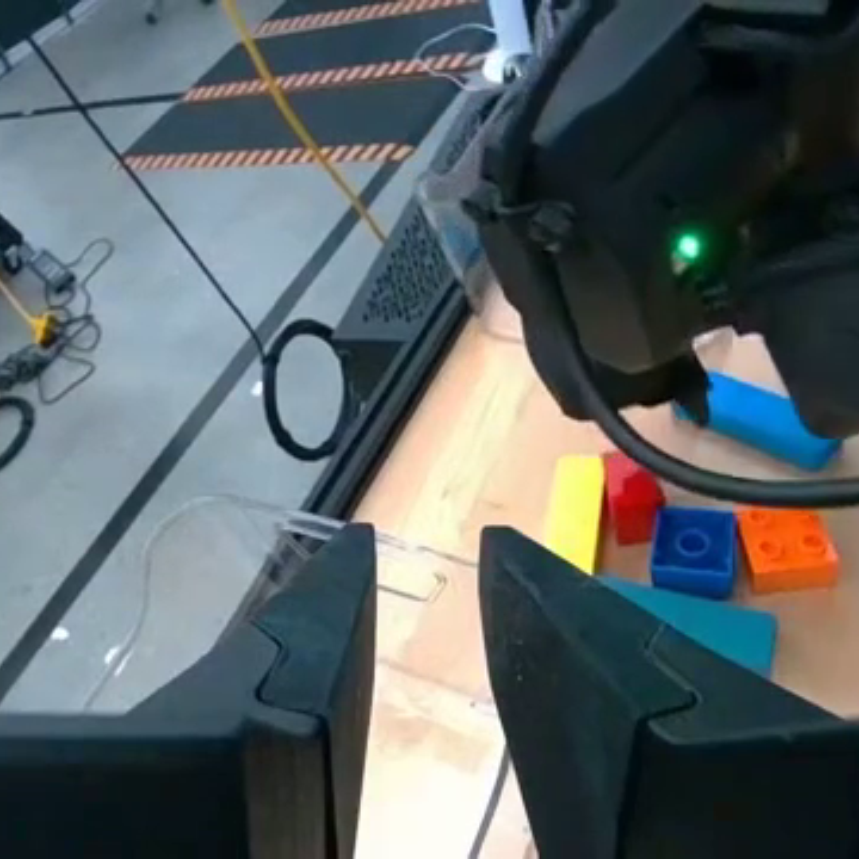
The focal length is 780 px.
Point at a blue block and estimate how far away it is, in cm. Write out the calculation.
Position in the image: (693, 564)
Edge pixels: (690, 592), (700, 509)
Span in the image = √((700 − 690)² + (592 − 509)²) = 84 px
True span ≈ 3.7 cm
Distance from the camera = focal length × true span ÷ span in the image = 780 × 3.7 ÷ 84 = 34.4 cm
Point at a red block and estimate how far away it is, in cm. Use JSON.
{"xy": [633, 497], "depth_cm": 34.5}
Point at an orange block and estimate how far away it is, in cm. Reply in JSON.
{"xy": [788, 547], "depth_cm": 31.5}
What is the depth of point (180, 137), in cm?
312.9
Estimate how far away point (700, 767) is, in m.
0.05
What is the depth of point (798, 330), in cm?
21.1
